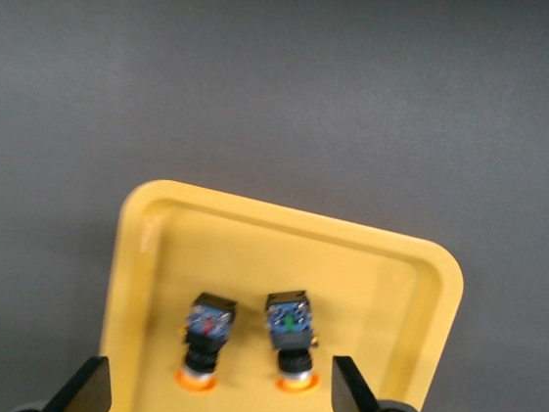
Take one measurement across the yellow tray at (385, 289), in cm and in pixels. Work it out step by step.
True size ≈ 26.9 cm
Edges: (104, 321), (435, 368)
Size in pixels = √((435 - 104)² + (368 - 321)²) = 334 px
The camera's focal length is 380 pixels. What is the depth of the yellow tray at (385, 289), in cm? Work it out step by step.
Depth = focal length · true size / size in pixels = 380 · 26.9 / 334 = 30.6 cm
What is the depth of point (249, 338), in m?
0.34
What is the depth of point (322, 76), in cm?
29.1
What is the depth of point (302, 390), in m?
0.31
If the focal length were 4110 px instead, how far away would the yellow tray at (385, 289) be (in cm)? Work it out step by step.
Depth = focal length · true size / size in pixels = 4110 · 26.9 / 334 = 331.0 cm
